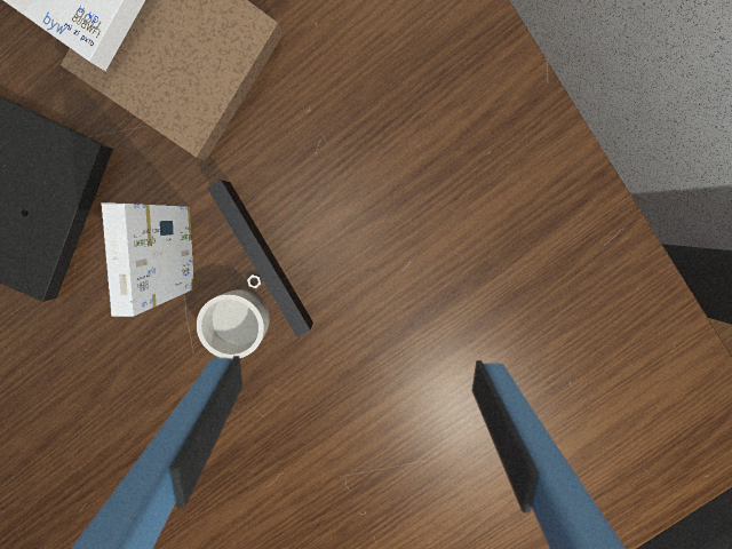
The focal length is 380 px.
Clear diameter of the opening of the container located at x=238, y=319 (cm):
4.3 cm
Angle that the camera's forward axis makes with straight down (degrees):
9°
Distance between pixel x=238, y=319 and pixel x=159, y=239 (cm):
8.7 cm
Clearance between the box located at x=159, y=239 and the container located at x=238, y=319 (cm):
1.8 cm
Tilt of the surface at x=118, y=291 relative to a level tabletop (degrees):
0°
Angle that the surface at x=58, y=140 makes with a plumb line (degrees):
90°
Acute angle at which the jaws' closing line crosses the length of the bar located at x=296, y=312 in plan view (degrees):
60°
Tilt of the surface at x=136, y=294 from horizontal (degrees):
89°
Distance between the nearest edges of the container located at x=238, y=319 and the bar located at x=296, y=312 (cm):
1.3 cm
